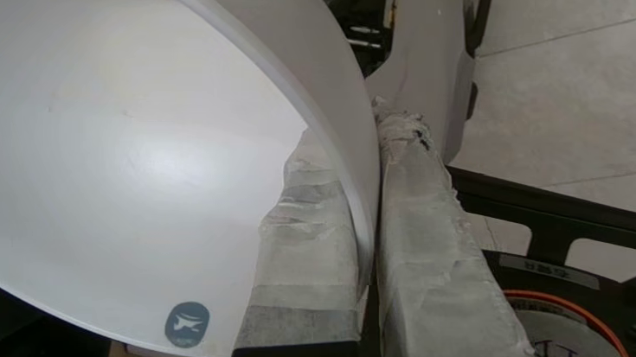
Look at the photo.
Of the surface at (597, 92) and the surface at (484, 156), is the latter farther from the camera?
yes

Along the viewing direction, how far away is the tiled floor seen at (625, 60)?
102.3 centimeters

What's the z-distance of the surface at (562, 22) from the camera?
101.8 centimeters

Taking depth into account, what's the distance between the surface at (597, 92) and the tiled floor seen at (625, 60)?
7.9 centimeters

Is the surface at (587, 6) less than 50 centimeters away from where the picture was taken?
no

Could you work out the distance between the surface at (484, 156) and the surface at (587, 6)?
38.7 centimeters

